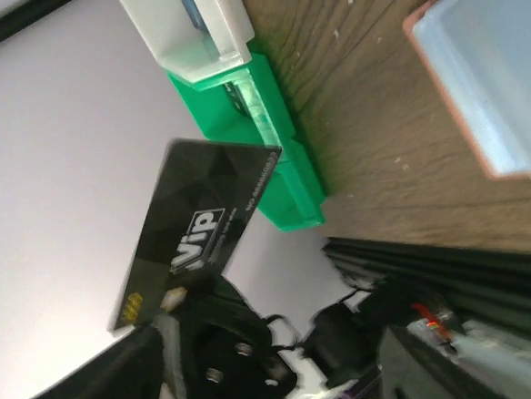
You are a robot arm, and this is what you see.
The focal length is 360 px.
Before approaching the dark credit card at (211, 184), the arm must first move 0.021 m left and 0.031 m up.
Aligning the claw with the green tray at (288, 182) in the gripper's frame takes 0.020 m right and 0.077 m down.
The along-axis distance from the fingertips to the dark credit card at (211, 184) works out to 0.041 m.
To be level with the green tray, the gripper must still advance 0.353 m.
